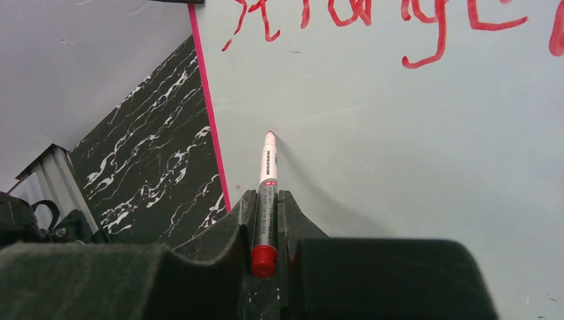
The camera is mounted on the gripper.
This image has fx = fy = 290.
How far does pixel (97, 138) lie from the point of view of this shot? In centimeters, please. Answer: 54.4
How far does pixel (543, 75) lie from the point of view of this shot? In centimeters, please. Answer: 13.5
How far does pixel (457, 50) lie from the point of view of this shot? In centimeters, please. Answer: 14.7
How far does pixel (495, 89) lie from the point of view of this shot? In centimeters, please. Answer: 14.6
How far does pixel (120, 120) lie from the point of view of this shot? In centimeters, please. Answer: 54.3
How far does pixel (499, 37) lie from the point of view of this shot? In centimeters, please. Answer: 13.7
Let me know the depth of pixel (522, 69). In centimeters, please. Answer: 13.8
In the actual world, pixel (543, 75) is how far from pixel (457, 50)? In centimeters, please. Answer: 3.9
